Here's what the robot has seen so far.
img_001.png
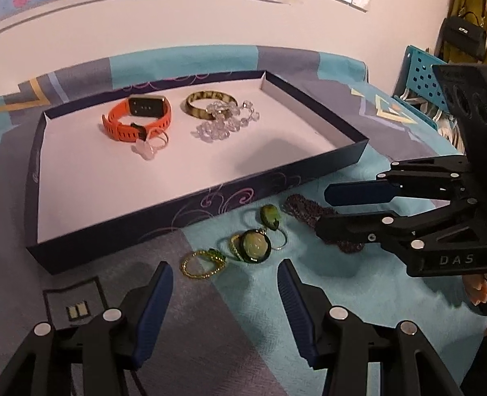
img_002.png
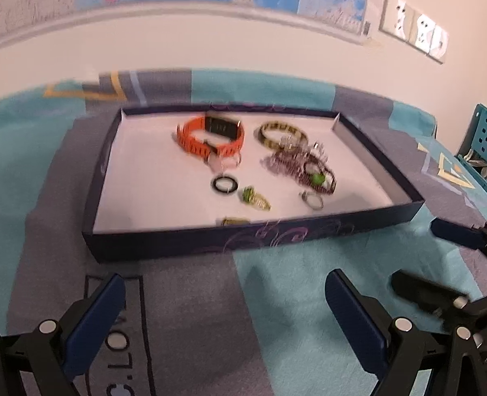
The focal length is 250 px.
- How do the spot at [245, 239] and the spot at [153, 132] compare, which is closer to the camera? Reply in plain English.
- The spot at [245, 239], by the look of it.
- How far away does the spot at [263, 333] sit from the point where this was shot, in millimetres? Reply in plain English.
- Roughly 132 mm.
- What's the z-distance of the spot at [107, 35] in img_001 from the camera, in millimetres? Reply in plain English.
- About 258 mm.
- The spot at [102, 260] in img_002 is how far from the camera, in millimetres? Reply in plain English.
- Its depth is about 141 mm.
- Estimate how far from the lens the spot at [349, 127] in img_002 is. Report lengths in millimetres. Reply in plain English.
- Looks like 315 mm.
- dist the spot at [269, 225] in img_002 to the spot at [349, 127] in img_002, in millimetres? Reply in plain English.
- About 235 mm apart.
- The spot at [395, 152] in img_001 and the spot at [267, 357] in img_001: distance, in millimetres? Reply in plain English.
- Looks like 298 mm.
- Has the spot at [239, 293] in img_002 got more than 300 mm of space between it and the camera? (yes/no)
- no
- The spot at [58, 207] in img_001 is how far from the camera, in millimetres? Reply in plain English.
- I'd estimate 150 mm.
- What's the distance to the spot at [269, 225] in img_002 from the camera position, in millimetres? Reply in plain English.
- 157 mm.
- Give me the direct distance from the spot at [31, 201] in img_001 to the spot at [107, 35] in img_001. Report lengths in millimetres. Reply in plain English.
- That's roughly 277 mm.
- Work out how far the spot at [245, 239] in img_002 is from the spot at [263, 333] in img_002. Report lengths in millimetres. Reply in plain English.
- My estimate is 61 mm.
